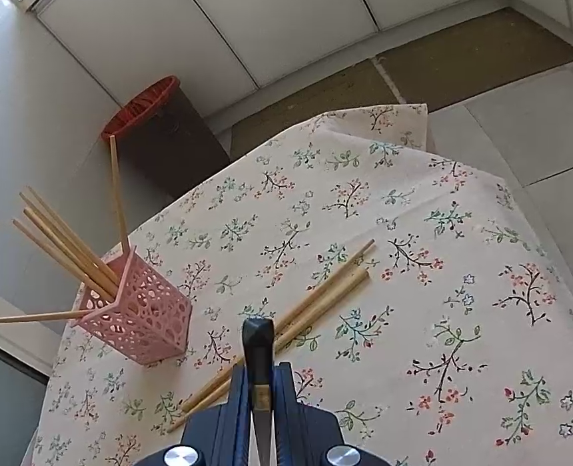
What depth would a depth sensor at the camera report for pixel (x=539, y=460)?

7.5 in.

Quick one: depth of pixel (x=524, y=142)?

27.2 in.

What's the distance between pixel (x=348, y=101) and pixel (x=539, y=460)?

39.7 in.

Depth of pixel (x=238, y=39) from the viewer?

42.9 in.

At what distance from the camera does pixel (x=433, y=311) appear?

11.8 in.

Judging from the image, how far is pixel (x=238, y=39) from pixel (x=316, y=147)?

29.9 in.

